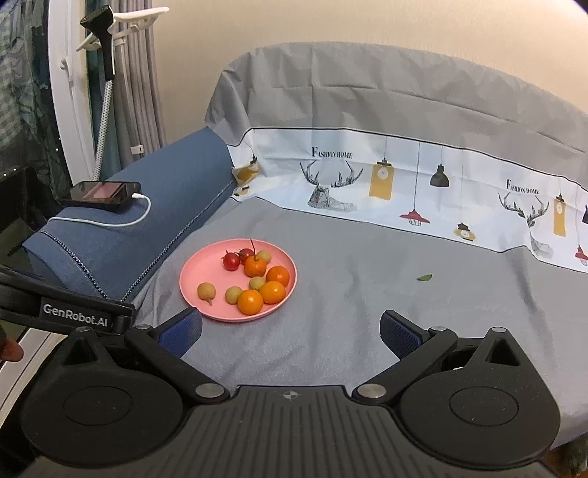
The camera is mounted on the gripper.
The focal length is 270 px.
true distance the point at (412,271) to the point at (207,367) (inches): 15.5
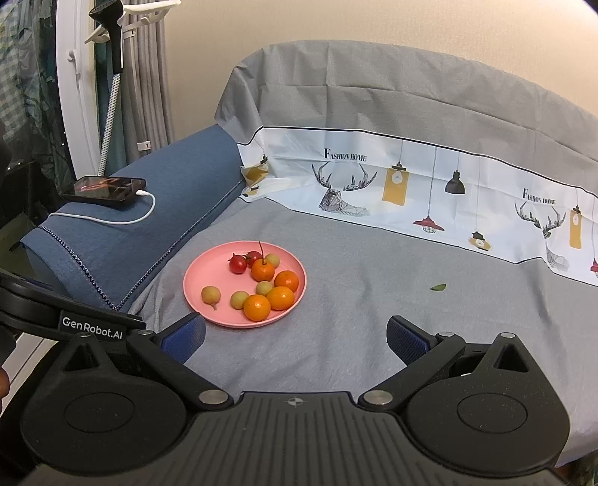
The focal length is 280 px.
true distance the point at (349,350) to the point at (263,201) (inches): 16.6
